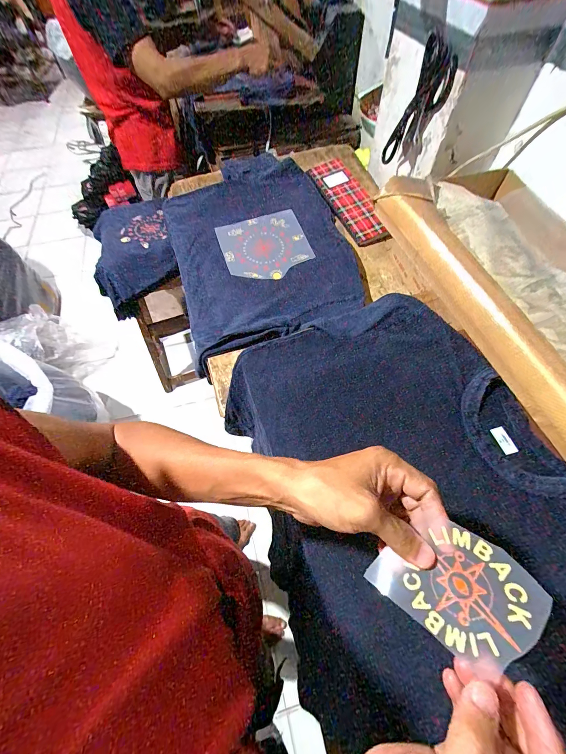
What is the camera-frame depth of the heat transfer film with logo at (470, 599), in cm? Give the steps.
Edges: (386, 547), (520, 658)
Physical size parallel to the image plane ≈ 11.7 cm
Size in pixels = sqrt((520 - 386)^2 + (658 - 547)^2) = 174 px
Focal length ≈ 310 px
Distance = focal length * physical size / size in pixels = 310 * 11.7 / 174 = 20.8 cm
